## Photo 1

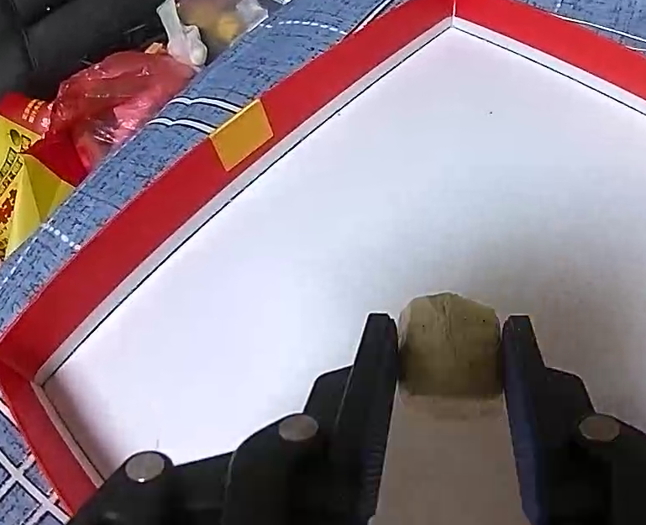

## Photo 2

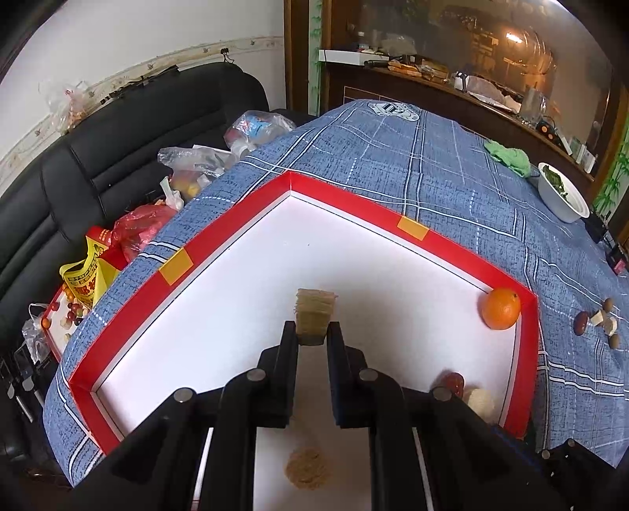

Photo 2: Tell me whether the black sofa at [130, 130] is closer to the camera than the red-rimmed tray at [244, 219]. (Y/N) N
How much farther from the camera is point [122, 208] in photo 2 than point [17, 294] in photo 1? 17.4 inches
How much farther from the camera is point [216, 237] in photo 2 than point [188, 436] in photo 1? 0.9 inches
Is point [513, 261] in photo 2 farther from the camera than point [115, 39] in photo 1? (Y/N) N
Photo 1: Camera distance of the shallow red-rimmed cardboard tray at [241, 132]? Approximately 7.2 inches
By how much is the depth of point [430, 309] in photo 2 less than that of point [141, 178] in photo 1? 1.7 inches
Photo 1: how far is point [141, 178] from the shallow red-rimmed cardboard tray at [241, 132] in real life Approximately 1.9 inches
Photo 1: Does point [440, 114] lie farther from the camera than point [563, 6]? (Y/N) N
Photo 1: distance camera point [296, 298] Approximately 6.6 inches
